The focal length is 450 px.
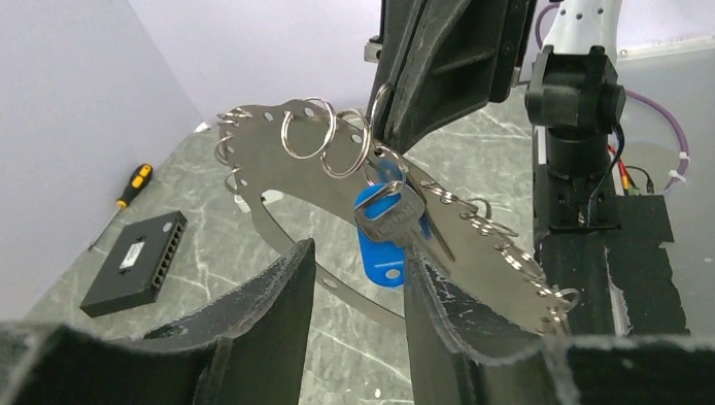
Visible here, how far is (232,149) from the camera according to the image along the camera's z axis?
175mm

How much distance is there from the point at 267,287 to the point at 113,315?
0.60 meters

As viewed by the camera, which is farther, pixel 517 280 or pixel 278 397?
pixel 517 280

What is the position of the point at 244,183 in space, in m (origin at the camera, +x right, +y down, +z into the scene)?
(-0.045, -0.007, 0.180)

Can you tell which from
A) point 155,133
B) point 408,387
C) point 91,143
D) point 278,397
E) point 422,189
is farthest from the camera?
point 155,133

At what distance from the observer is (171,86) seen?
3.076ft

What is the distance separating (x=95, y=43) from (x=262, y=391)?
882 mm

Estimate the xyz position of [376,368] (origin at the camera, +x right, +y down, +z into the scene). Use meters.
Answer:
(0.018, 0.155, 0.417)

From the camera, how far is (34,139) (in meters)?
0.69

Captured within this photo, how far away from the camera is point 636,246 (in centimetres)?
41.3

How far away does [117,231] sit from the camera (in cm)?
76.0

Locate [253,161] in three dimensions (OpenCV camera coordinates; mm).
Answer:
(-39, -16, 172)

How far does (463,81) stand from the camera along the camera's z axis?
200 mm

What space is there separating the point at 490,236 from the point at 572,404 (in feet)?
0.42

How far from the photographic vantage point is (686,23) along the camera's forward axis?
627 millimetres

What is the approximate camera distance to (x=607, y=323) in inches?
14.67

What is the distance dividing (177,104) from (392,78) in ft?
2.95

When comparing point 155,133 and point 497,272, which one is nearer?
point 497,272

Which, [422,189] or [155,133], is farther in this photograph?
[155,133]

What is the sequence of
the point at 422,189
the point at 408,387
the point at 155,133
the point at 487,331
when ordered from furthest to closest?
the point at 155,133
the point at 408,387
the point at 422,189
the point at 487,331

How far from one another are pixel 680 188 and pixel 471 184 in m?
0.23

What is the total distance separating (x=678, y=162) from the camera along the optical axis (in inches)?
18.65

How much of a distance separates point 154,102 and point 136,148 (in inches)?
4.23
